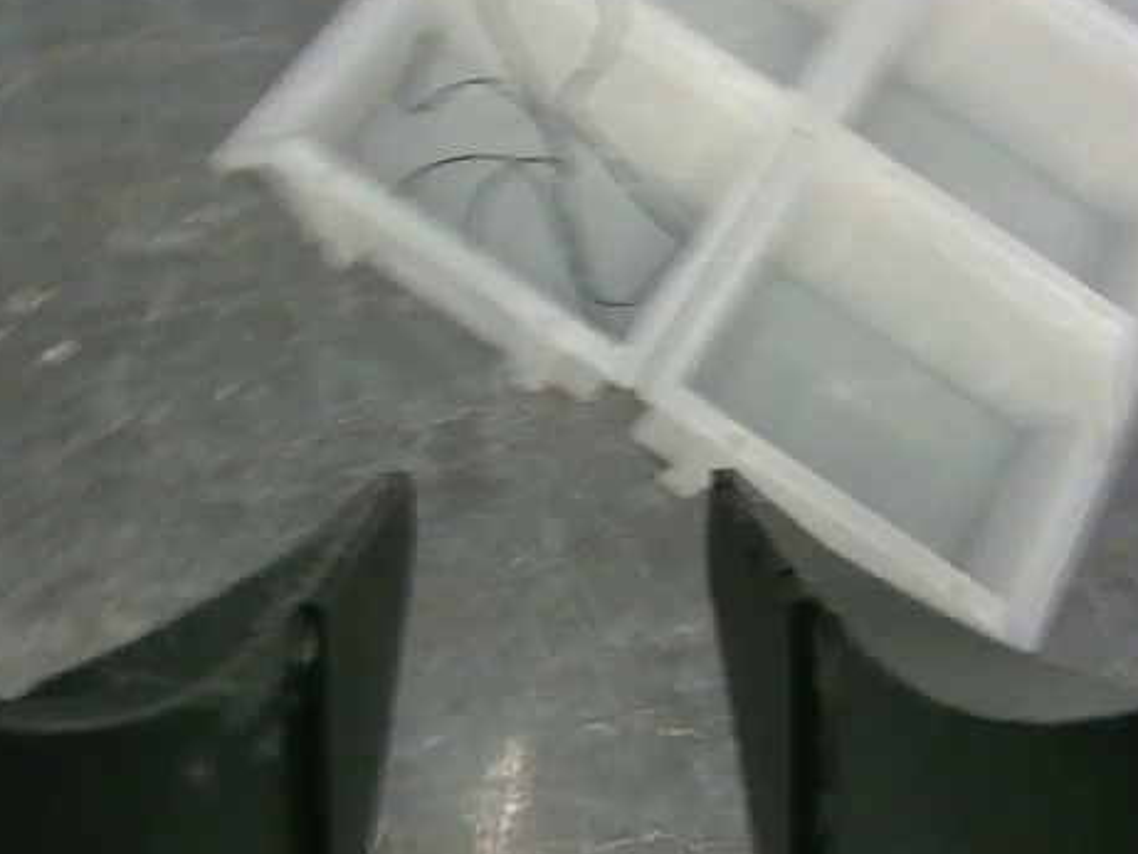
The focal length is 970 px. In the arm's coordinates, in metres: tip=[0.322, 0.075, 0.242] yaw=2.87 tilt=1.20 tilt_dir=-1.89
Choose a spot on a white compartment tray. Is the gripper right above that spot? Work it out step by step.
White compartment tray: pixel (830, 127)
Going straight down, the gripper lands at: (480, 616)
Offset right in the picture ~ 0.119 m
Offset up in the picture ~ 0.169 m
Picture right, in the arm's axes = (cos(yaw), sin(yaw)) = (cos(2.87), sin(2.87)) = (-0.963, 0.268)
Picture up, in the arm's axes = (-sin(yaw), cos(yaw)) = (-0.268, -0.963)
Move = offset right * picture right + offset up * picture up = 0.119 * (-0.963, 0.268) + 0.169 * (-0.268, -0.963) = (-0.160, -0.131) m
Goal = tip + move = (0.322, 0.075) + (-0.160, -0.131) = (0.162, -0.056) m
Length of the move = sqrt((-0.160)**2 + (-0.131)**2) = 0.207 m
Lined up (within 0.02 m)? 0.207 >= 0.02, so no
